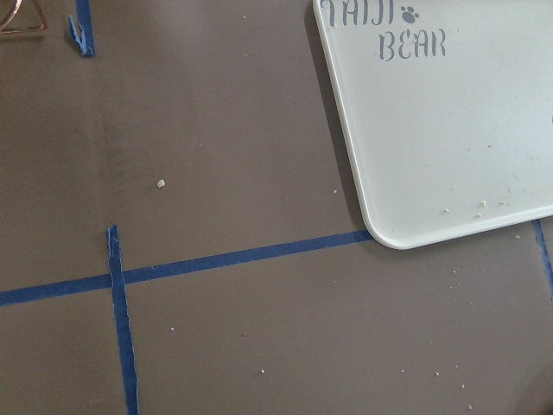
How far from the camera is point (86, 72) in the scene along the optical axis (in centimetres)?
31.3

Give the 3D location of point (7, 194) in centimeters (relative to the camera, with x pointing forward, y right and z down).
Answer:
(28.5, -19.1, -1.1)

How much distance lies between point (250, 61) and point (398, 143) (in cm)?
15.5

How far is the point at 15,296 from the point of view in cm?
27.5

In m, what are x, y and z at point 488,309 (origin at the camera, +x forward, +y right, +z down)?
(0.375, 0.198, 0.094)

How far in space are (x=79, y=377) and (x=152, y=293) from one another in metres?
0.073

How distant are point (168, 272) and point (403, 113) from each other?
0.260 meters

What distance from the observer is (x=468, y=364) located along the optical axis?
14.19 inches

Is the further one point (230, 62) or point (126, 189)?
point (230, 62)

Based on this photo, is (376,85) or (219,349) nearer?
(219,349)

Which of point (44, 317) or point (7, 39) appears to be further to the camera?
point (7, 39)

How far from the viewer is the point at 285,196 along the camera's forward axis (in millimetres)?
340

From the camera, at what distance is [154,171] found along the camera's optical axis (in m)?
0.314

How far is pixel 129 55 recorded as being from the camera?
32.4 centimetres

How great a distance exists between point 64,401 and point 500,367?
0.364 metres

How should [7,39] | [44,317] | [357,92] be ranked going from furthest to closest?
[357,92], [7,39], [44,317]

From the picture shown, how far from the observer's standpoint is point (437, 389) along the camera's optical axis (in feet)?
1.143

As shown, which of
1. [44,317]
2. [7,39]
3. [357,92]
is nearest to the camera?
[44,317]

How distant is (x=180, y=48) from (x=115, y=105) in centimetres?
7.4

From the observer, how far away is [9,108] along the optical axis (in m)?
0.294

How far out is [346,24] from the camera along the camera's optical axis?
38.4 centimetres

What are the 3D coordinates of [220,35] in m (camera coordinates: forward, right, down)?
(0.349, -0.049, -0.151)

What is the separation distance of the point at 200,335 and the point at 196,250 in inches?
2.54
